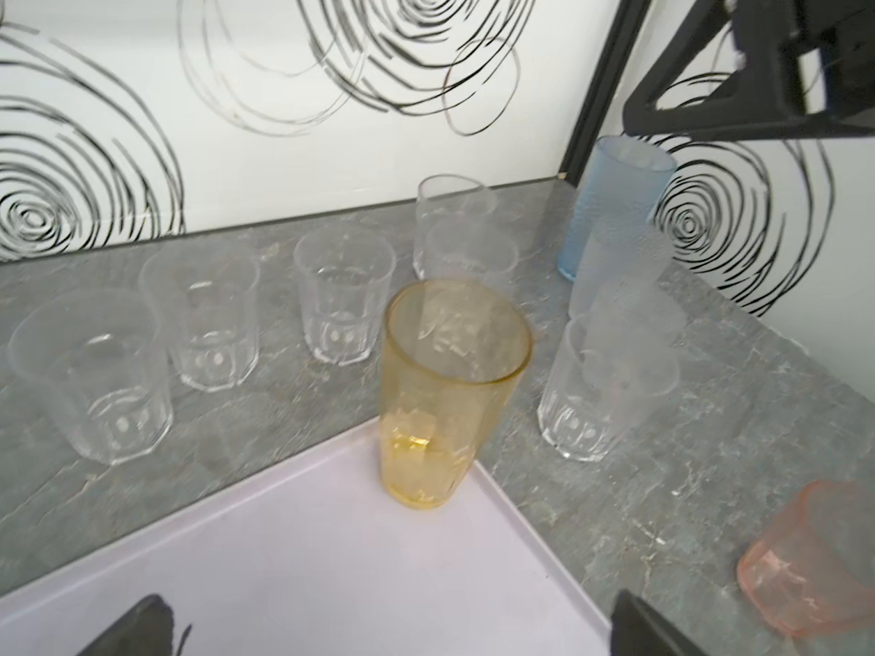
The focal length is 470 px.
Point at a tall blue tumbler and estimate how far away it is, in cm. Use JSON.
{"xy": [627, 174], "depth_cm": 46.3}
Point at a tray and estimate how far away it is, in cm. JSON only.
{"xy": [394, 633], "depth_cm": 28.0}
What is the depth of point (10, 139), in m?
0.45
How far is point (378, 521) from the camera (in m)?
0.33
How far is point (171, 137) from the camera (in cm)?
51.0
